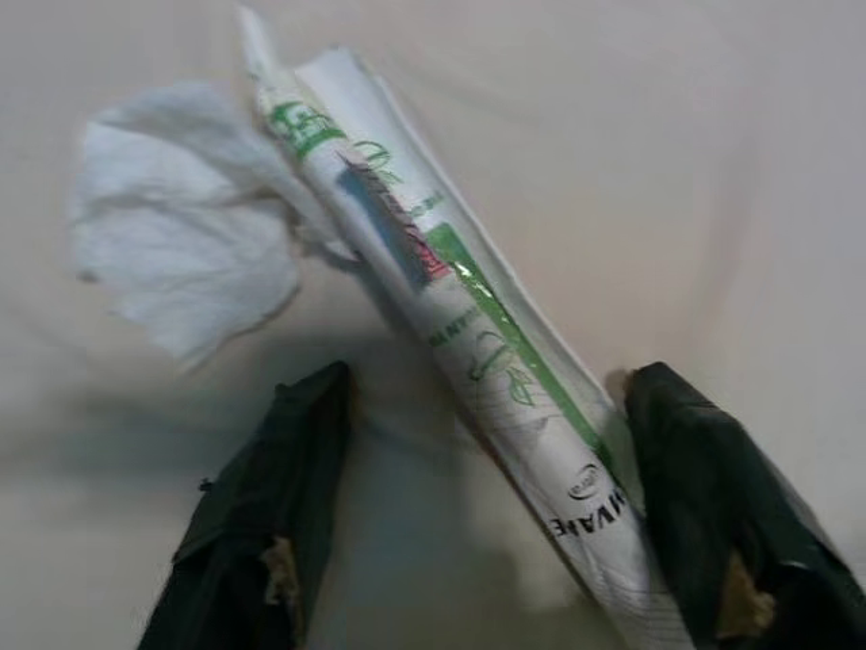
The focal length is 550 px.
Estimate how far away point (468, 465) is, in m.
0.101
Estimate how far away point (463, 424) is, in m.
0.102
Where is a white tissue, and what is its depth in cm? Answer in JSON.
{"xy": [179, 206], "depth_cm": 9.4}
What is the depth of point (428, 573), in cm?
9.6
